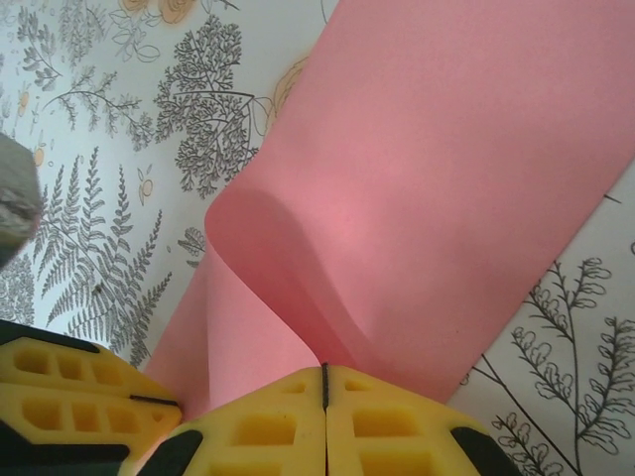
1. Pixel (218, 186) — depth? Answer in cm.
14.7
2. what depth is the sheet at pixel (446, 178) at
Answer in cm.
9.8
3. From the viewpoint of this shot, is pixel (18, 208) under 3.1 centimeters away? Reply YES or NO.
NO.
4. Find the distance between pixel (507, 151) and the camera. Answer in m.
0.092
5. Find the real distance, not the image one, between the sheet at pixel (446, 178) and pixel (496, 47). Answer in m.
0.035
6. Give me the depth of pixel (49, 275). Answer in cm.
21.8
